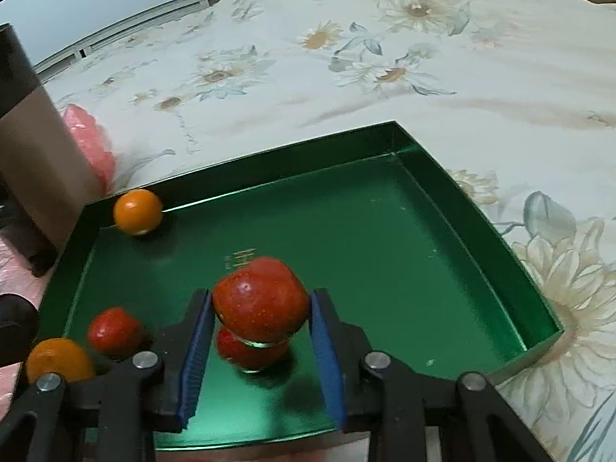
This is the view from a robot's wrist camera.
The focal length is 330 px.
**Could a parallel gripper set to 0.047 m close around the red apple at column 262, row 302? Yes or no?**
yes

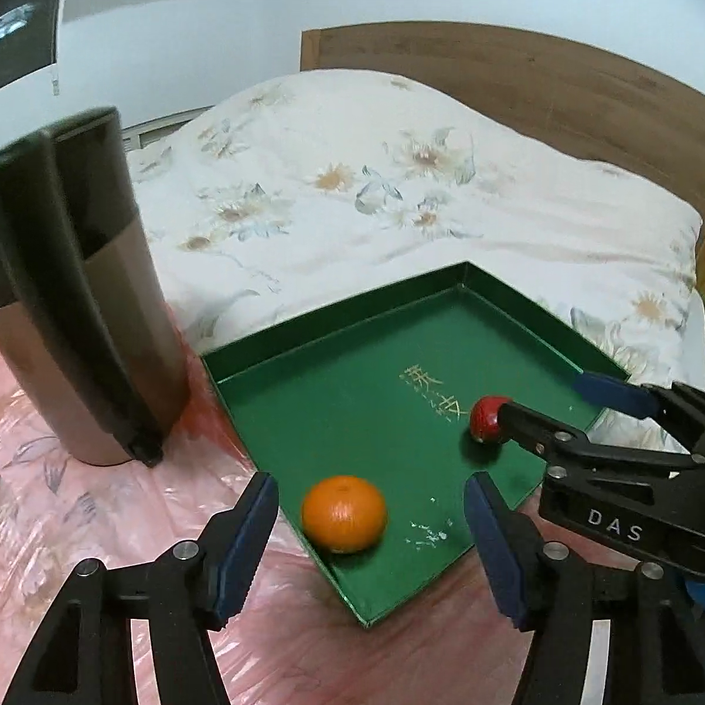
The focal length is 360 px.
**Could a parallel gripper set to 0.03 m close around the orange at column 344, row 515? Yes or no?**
no

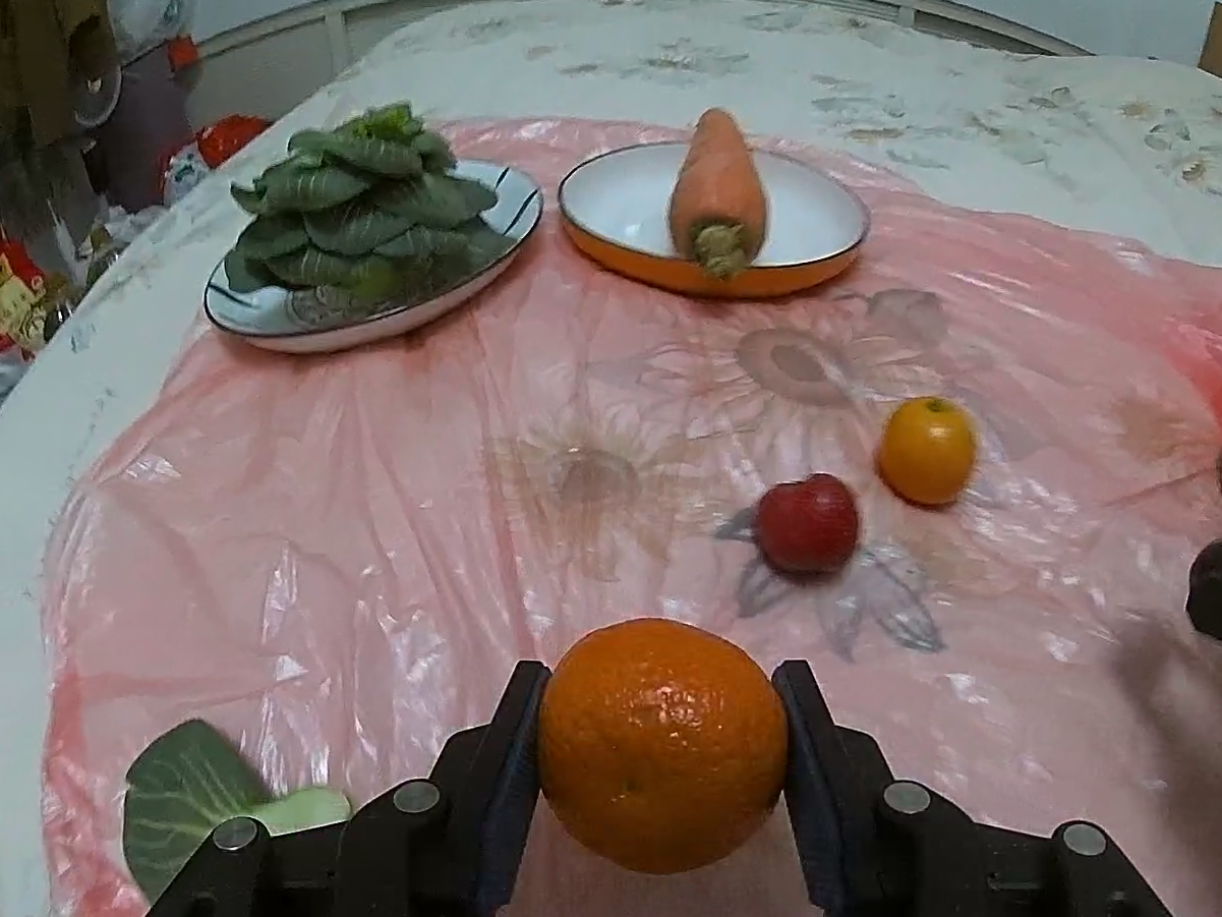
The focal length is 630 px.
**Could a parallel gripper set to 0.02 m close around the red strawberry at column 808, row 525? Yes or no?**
no

